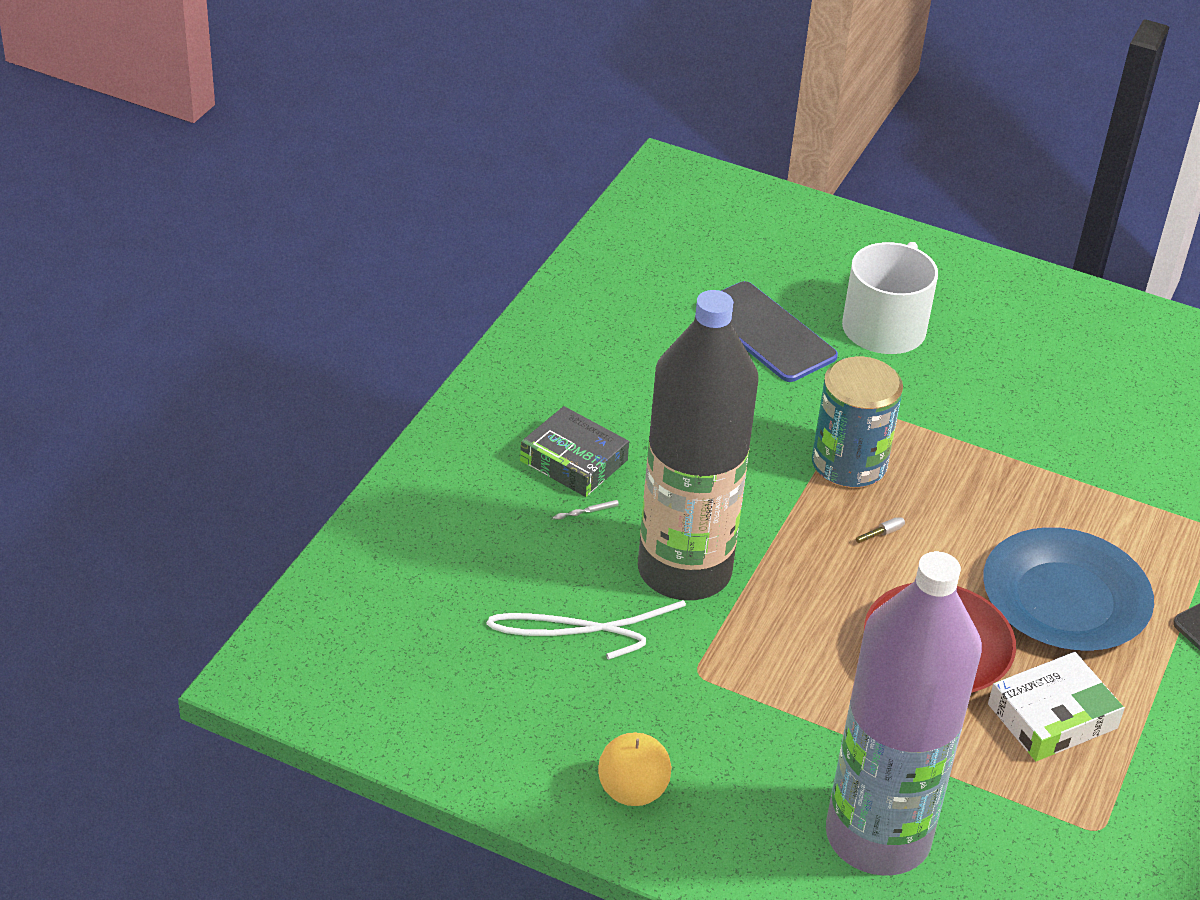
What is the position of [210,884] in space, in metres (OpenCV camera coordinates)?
(-0.442, 0.493, 2.408)

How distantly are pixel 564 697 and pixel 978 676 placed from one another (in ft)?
1.198

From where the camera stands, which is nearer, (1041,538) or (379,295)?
(1041,538)

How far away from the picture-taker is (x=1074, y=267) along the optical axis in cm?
324.8

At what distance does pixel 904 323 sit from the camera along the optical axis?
7.139 feet

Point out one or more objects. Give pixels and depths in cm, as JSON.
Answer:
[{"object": "bottle", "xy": [904, 723], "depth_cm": 158.8}]

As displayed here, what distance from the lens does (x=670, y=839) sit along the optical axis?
1.727 m

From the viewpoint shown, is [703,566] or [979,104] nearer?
[703,566]

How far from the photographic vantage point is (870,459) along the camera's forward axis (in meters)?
2.020

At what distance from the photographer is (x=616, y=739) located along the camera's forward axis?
5.709ft

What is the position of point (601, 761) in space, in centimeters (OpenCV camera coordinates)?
(0.1, 25.4, 173.4)

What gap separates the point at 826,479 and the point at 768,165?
61.21 inches

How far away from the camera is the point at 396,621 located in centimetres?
188.9

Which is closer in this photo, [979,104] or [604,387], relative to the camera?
[604,387]

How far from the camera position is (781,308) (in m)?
2.235

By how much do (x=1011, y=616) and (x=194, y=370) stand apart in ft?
4.977

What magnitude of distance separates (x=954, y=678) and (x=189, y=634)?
1.372 meters

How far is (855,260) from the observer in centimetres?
218.9
